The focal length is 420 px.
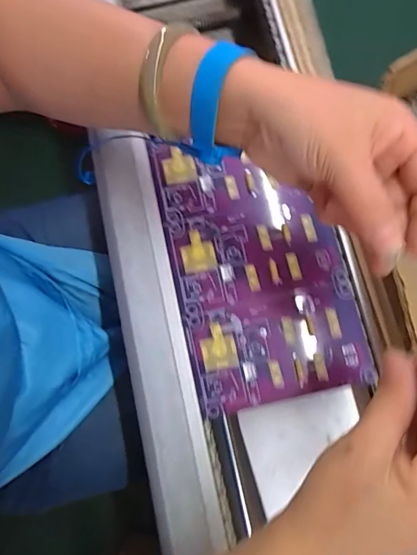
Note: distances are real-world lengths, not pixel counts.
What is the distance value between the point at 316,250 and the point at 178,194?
13.2cm

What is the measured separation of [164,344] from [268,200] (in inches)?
6.11

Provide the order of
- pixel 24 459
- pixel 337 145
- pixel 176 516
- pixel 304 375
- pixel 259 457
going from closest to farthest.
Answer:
pixel 337 145
pixel 176 516
pixel 304 375
pixel 259 457
pixel 24 459

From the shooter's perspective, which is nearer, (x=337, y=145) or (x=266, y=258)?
(x=337, y=145)

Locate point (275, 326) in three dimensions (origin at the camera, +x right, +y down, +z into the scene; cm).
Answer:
(5.6, 4.1, 34.8)

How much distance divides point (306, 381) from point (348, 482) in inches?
5.11

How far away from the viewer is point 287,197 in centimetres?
37.4

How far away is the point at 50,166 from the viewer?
1.28 m

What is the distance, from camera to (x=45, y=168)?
1.27 m

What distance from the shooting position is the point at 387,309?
34.0 centimetres

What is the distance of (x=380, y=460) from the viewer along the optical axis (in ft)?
0.68

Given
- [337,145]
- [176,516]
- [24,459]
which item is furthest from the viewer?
[24,459]

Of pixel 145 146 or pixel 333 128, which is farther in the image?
pixel 145 146

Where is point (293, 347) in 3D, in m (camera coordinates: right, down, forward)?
(0.070, 0.058, 0.343)

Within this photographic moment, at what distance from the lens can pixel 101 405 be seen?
50.3 centimetres

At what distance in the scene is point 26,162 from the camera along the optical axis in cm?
125.2

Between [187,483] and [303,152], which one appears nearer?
[303,152]

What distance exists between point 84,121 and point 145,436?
24.8cm

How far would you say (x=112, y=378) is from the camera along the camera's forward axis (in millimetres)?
515

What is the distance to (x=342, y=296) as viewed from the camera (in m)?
0.35

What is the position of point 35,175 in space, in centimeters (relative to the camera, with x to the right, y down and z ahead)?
(-51.3, -30.3, 124.5)

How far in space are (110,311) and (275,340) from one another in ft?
0.87

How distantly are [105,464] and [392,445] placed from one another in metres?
0.40
